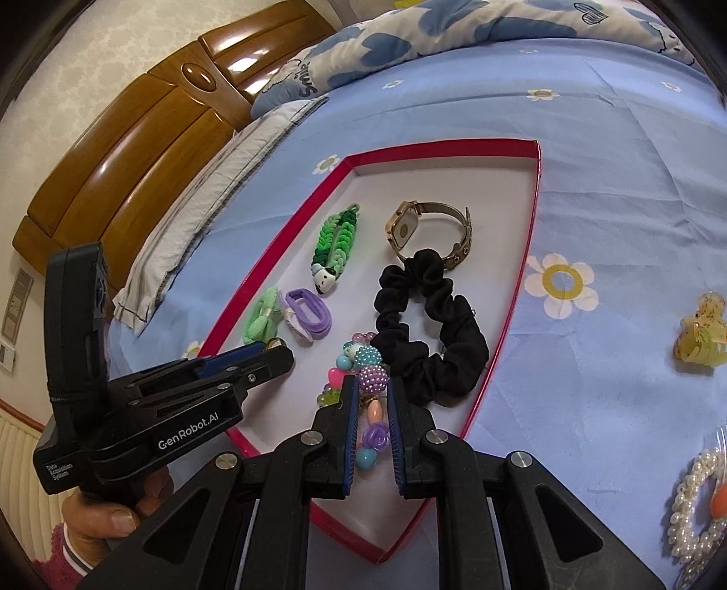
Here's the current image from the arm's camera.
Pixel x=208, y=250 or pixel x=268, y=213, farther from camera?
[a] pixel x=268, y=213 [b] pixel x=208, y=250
[b] pixel x=208, y=250
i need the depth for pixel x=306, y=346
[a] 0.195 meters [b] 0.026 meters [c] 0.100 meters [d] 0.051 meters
[a] 0.195 meters
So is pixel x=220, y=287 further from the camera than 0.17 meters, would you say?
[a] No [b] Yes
[b] Yes
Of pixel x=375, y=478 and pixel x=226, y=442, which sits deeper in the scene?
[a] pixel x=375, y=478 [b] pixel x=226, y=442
[b] pixel x=226, y=442
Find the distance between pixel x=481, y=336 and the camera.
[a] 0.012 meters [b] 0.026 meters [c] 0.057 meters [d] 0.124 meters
[d] 0.124 meters
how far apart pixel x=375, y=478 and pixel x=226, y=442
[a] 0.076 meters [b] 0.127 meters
[b] 0.127 meters
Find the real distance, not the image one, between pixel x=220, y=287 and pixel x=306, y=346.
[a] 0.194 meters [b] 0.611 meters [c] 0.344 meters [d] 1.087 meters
[a] 0.194 meters
